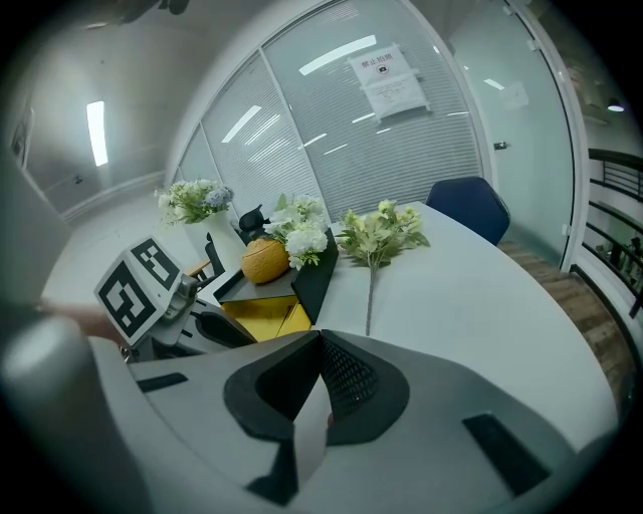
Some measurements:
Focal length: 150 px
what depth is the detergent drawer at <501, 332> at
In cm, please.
I can't find the detergent drawer in this picture.
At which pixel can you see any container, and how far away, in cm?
<255, 315>, 27.9 cm
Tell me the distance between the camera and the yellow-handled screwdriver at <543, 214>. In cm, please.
This photo doesn't show any yellow-handled screwdriver.
